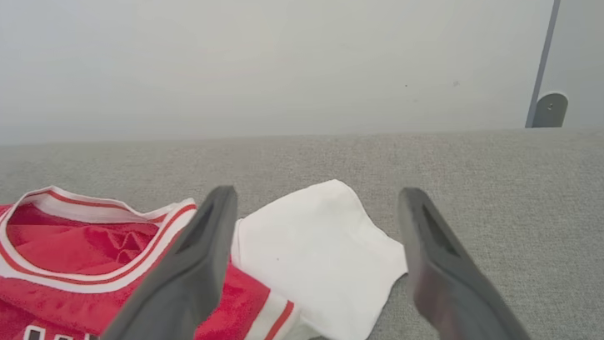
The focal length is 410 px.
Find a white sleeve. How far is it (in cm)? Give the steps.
Position in the image: (311, 247)
Endpoints: (283, 198), (366, 336)
Span in pixels = sqrt((366 - 283)**2 + (336 - 198)**2) = 161 px
Physical span ~ 9.7 cm
Depth = focal length * physical span / span in pixels = 410 * 9.7 / 161 = 24.7 cm
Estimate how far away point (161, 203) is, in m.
0.342
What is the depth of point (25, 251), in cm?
25.5
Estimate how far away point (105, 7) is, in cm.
54.1
